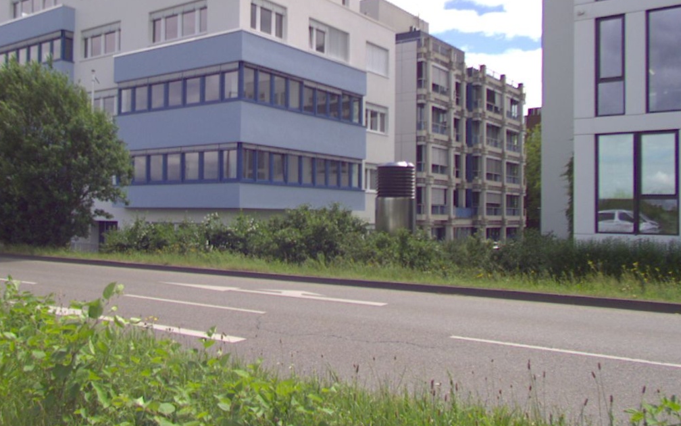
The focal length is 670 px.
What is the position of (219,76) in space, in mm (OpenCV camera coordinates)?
(-5658, -6242, 30941)

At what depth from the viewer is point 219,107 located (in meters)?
30.8

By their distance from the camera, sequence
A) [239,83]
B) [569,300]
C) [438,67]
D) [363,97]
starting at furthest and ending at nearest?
[438,67]
[363,97]
[239,83]
[569,300]

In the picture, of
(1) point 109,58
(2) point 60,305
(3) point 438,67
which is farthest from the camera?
(3) point 438,67

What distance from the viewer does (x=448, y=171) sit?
211 feet

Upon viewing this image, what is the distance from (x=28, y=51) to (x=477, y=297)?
3710 centimetres

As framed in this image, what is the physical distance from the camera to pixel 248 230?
80.1ft

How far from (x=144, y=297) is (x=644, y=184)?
16.4 meters

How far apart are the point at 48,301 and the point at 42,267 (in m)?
7.12

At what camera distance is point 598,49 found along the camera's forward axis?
22.3m

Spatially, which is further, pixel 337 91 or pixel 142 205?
pixel 337 91

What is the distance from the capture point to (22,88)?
745 inches

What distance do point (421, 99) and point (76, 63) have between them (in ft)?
103

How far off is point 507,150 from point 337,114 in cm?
4610

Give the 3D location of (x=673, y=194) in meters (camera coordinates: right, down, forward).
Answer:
(9.40, -0.55, 21.24)

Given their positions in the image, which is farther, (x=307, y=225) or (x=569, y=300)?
(x=307, y=225)

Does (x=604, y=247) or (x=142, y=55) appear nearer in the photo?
(x=604, y=247)

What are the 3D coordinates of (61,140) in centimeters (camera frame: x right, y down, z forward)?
(-823, -207, 1893)

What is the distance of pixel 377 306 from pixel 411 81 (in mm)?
51298

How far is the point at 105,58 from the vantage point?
3641 cm

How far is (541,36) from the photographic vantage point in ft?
94.8

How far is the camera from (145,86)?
33.5 metres

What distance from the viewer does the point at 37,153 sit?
65.5 feet
